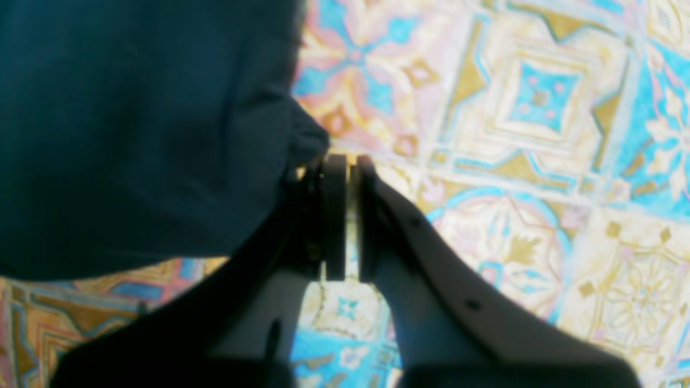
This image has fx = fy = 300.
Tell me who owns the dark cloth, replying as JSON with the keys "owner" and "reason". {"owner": null, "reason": "The photo doesn't show who owns the cloth, so I can't tell."}
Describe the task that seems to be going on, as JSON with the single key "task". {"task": "handling a piece of dark cloth, perhaps to fold or flatten it, on a patterned surface"}
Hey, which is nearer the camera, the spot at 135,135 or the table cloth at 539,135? spot at 135,135
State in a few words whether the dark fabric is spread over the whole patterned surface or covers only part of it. Covers only part of it
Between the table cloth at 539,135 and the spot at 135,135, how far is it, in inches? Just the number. 7
